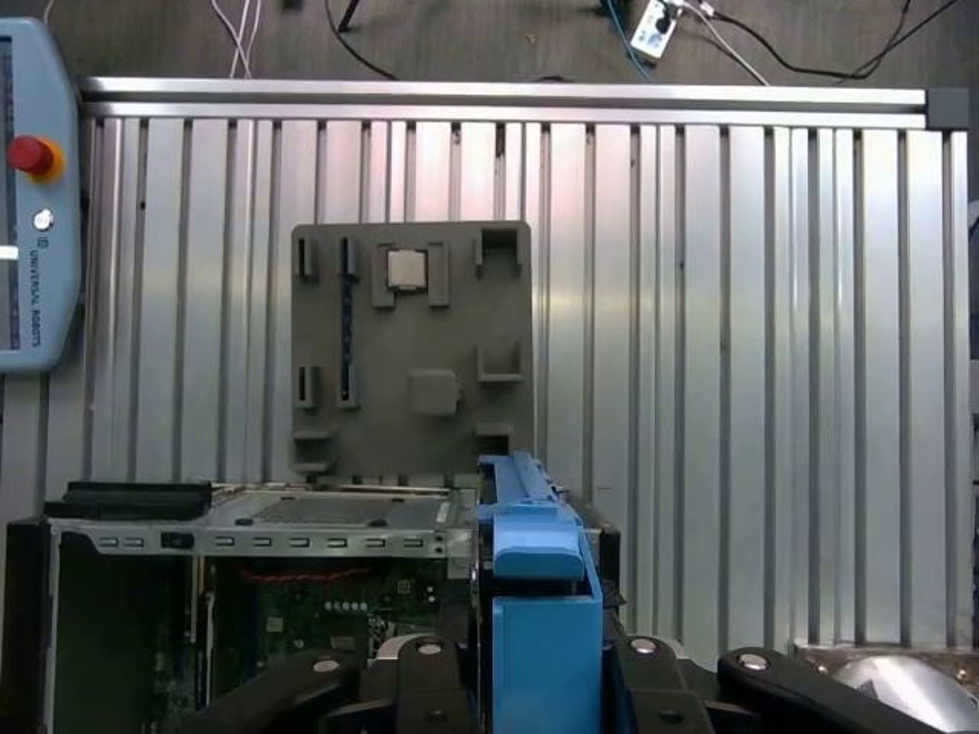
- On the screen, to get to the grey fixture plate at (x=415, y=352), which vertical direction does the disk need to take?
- up
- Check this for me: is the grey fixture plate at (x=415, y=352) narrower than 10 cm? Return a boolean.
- false
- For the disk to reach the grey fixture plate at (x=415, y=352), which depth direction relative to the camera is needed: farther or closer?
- farther
